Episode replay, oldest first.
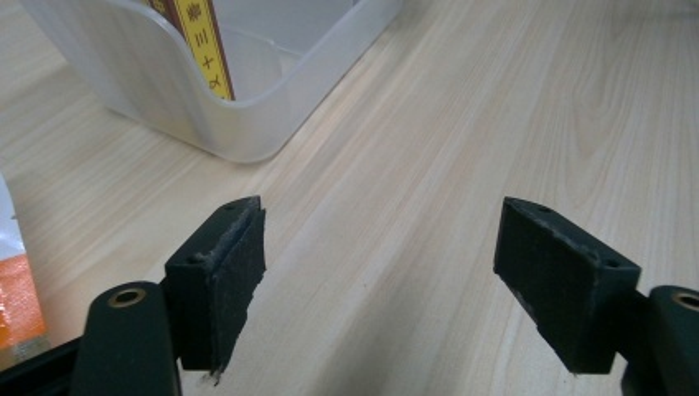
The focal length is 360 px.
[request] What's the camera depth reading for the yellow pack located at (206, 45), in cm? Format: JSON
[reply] {"answer_cm": 16.3}
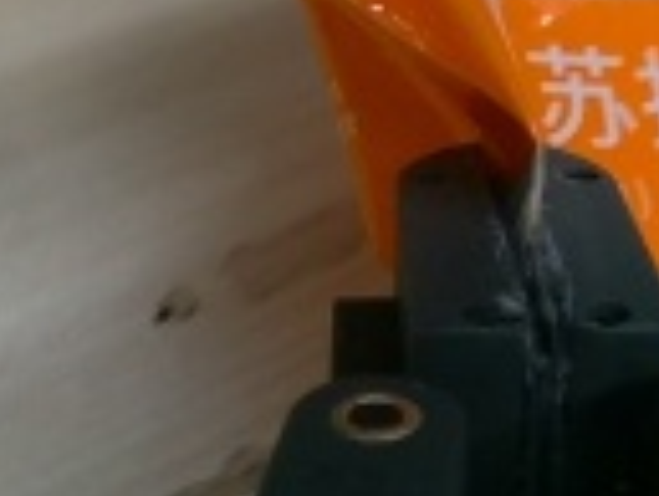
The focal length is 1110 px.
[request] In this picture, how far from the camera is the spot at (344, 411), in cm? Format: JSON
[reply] {"answer_cm": 7.4}
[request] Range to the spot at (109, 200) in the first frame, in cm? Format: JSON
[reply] {"answer_cm": 18.7}
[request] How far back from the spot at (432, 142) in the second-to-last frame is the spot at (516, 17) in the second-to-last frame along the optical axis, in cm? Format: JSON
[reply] {"answer_cm": 9.2}
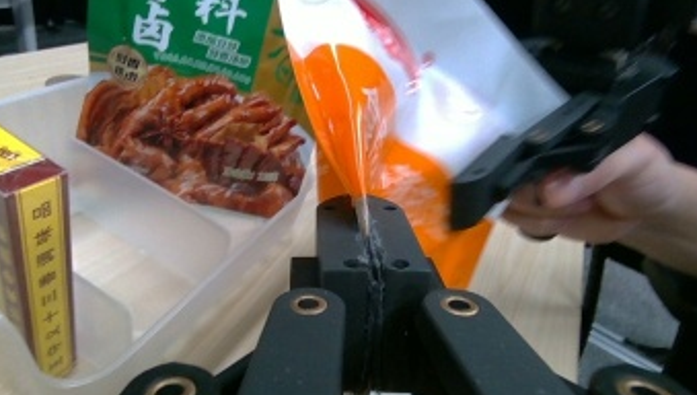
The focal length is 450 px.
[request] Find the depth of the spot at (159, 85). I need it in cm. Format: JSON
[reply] {"answer_cm": 27.6}
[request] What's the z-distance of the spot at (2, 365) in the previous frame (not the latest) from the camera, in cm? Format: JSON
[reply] {"answer_cm": 14.7}
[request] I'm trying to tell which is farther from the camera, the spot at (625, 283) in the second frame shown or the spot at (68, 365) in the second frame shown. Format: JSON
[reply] {"answer": "spot at (68, 365) in the second frame shown"}
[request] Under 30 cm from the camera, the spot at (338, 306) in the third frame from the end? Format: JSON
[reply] {"answer": true}
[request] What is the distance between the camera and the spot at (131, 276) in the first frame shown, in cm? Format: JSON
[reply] {"answer_cm": 16.3}
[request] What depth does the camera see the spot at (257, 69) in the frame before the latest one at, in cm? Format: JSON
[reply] {"answer_cm": 16.8}
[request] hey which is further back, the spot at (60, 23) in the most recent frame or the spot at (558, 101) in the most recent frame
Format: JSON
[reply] {"answer": "spot at (60, 23) in the most recent frame"}
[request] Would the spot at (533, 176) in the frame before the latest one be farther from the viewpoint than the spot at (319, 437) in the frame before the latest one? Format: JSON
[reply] {"answer": true}
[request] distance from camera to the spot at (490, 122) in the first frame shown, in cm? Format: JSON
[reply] {"answer_cm": 22.9}
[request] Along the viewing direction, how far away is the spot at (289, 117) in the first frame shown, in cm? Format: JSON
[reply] {"answer_cm": 19.3}
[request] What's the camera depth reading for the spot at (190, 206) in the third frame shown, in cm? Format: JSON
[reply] {"answer_cm": 26.0}
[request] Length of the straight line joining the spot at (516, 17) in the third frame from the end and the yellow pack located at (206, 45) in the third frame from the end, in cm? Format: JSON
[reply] {"answer_cm": 27.2}
